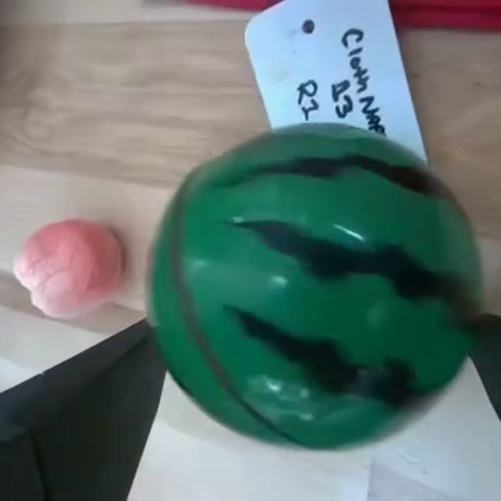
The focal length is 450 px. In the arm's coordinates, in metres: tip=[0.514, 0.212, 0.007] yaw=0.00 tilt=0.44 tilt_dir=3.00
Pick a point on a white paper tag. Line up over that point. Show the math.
White paper tag: at (336, 70)
Where the gripper would land: (323, 329)
Error right in the picture ≈ -0.001 m
Error up in the picture ≈ 0.059 m
Picture right, in the arm's axes = (cos(yaw), sin(yaw)) = (cos(0.00), sin(0.00)) = (1.000, 0.000)
Picture up, in the arm's axes = (-sin(yaw), cos(yaw)) = (0.000, 1.000)
Move = error right × picture right + error up × picture up = -0.001 × (1.000, 0.000) + 0.059 × (0.000, 1.000) = (-0.001, 0.059) m
Goal = tip + move = (0.514, 0.212) + (-0.001, 0.059) = (0.513, 0.271) m
Distance to move = √((-0.001)² + 0.059²) = 0.059 m
Lined up before moving (within 0.02 m)? 0.059 ≥ 0.02, so no
